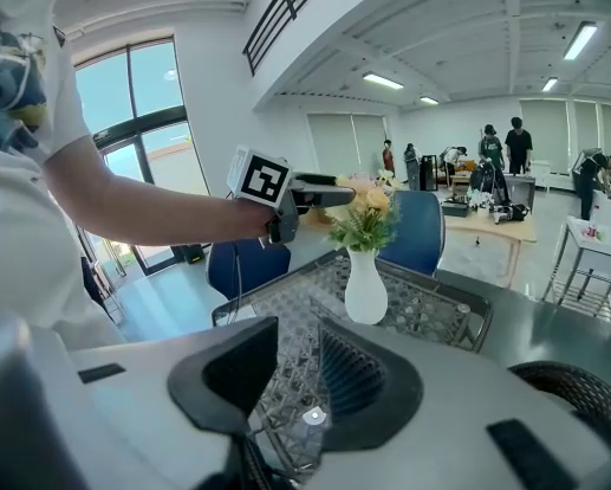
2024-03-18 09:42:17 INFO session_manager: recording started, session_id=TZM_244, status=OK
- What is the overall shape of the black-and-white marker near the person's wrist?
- Roughly square
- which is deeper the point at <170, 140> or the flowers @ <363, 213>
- The point at <170, 140>.
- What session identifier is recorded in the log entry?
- TZM_244
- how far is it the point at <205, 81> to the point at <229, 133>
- ~1165 mm.
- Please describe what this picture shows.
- A person wearing a device with a square black-and-white marker reaches toward flowers in a white vase on a table, while several people stand in the background of a bright, spacious room.
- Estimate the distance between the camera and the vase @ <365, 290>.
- ~378 mm.
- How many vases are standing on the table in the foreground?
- One vase
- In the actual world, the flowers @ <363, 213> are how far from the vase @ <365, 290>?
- ~177 mm.
